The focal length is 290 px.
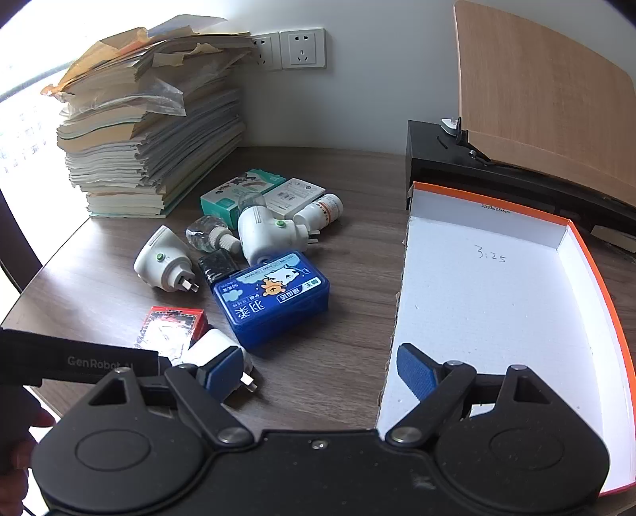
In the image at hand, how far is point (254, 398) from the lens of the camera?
0.212m

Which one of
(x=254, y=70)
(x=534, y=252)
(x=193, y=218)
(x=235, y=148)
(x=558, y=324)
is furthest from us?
(x=235, y=148)

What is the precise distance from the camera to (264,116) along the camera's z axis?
21.48 inches

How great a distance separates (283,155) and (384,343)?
43.5 cm

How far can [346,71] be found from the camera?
0.448 meters

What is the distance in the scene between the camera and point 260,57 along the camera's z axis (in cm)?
45.2

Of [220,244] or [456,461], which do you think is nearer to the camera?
[456,461]

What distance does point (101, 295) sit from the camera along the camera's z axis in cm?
29.3

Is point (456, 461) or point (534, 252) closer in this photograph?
point (456, 461)

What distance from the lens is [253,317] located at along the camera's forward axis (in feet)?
0.744

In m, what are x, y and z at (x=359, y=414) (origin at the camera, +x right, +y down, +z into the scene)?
(0.029, 0.100, 0.199)

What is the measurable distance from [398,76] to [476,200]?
0.292 m

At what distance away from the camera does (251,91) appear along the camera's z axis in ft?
1.679

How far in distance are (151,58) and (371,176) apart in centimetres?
37.4

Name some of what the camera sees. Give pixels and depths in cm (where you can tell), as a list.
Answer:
- small white bottle (322, 210): 33.5 cm
- white charger (216, 353)
- tilted wooden board (536, 99): 28.2 cm
- orange-rimmed white box (489, 301): 26.2 cm
- black box (433, 158): 32.9 cm

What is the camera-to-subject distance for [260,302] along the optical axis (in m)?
0.236

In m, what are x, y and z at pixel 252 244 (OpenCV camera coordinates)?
(-0.064, -0.032, 0.278)

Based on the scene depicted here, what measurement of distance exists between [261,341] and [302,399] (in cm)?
6.2
